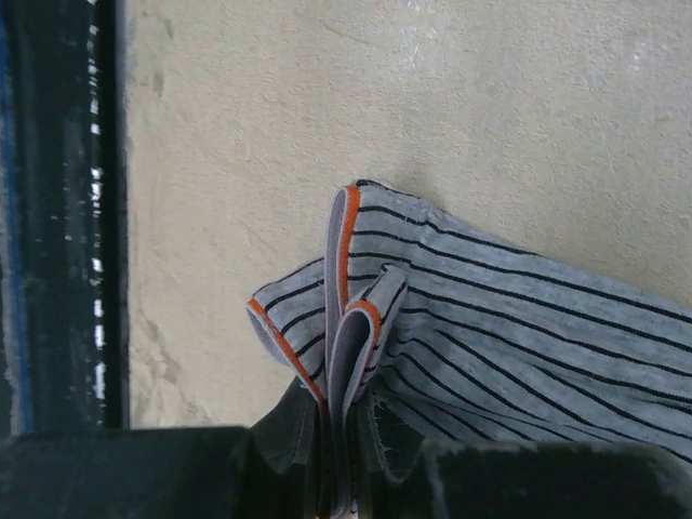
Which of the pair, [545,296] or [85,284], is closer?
[545,296]

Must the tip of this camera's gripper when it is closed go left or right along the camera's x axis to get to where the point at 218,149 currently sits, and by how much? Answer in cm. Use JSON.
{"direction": "left", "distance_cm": 4.4}

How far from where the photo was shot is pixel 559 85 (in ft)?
0.386

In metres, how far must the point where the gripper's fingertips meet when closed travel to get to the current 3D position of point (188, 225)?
0.087

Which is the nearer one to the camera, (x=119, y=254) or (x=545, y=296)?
(x=545, y=296)

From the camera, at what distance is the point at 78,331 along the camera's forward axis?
8.72 inches

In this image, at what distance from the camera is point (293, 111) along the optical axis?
15.4 cm

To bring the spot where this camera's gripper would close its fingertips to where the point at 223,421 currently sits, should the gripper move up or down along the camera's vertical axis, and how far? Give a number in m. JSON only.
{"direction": "down", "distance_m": 0.029}

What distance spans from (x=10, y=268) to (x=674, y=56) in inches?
11.02

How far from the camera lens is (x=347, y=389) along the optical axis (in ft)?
0.369

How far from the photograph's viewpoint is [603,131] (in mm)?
115

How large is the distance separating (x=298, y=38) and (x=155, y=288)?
116 mm

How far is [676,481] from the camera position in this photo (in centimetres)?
3.1

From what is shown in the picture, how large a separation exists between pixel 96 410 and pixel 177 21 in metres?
0.180

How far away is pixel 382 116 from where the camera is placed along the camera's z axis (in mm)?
141

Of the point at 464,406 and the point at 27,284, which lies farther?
the point at 27,284

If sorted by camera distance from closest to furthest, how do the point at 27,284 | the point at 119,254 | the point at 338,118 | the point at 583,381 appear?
1. the point at 583,381
2. the point at 338,118
3. the point at 119,254
4. the point at 27,284

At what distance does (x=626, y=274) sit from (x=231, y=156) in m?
0.129

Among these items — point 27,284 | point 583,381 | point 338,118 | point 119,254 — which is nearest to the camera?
point 583,381

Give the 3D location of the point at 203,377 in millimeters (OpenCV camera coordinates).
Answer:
(-59, 49, 193)

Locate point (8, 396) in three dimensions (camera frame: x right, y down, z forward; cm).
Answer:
(-18.5, 7.5, 25.3)

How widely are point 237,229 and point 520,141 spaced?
0.101m

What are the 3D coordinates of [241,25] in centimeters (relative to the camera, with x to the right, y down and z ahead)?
(-3.5, -7.9, 15.8)

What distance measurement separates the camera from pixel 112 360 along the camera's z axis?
0.218 meters

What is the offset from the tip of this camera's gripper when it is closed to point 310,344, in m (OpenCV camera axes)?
(-0.008, -0.014, -0.014)

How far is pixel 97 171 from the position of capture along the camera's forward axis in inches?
7.85

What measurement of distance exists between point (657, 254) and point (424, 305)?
0.060 meters
